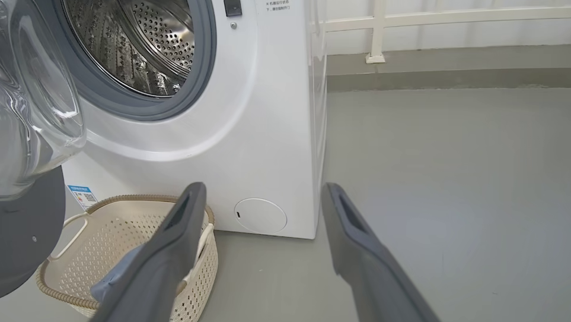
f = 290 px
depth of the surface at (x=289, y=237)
Approx. 59.5 centimeters
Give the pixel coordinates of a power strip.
No power strip in view, so I can't say.
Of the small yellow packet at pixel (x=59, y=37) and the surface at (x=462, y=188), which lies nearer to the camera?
I can't find the small yellow packet in this picture.
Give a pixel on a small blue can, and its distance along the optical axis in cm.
I don't see any small blue can in this image.
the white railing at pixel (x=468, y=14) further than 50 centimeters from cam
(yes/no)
Yes
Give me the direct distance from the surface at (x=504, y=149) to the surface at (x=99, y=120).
Approx. 95.2 centimeters
